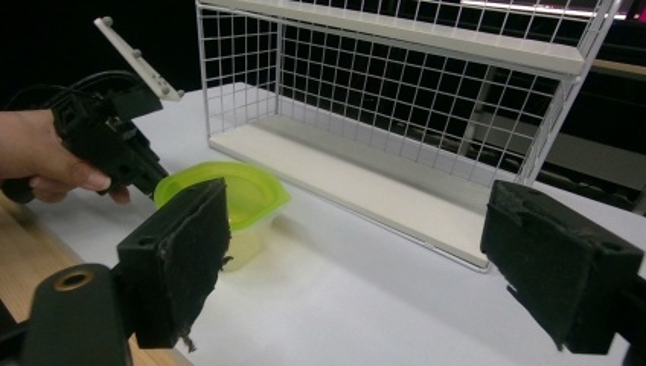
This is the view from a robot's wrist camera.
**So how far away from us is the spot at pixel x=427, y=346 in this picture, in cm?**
24.8 cm

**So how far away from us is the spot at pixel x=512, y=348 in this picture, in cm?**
25.3 cm

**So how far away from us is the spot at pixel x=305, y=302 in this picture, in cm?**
27.1 cm

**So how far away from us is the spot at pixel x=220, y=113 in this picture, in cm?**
59.7 cm

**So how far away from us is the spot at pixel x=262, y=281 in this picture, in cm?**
28.6 cm

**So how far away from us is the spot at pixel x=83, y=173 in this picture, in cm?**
27.4 cm

